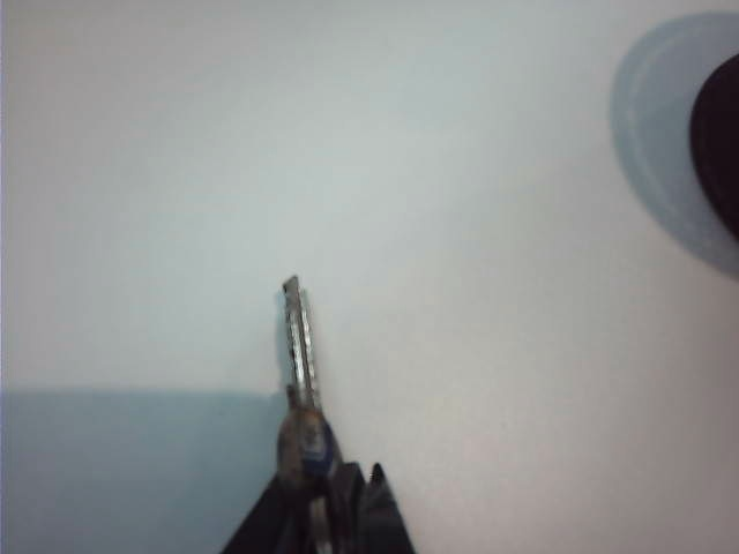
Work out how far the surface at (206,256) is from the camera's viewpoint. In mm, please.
I'd say 126 millimetres.
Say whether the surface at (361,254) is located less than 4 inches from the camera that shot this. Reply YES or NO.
NO
